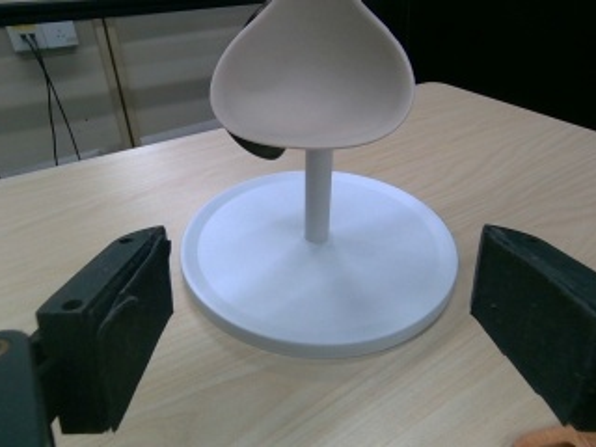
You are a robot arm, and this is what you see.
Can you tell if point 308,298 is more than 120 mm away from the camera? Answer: yes
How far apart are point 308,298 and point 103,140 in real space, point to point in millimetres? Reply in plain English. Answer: From point 308,298 to point 103,140 it is 1371 mm.
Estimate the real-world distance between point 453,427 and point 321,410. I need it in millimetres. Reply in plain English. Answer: A straight line from point 453,427 to point 321,410 would be 67 mm long.
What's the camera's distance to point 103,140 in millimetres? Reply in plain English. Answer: Seen from the camera, point 103,140 lies at a depth of 1396 mm.
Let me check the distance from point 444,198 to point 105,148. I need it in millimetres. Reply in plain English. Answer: A string stretched from point 444,198 to point 105,148 would measure 1340 mm.
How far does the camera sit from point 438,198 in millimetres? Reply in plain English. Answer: Looking through the camera, point 438,198 is about 386 mm away.
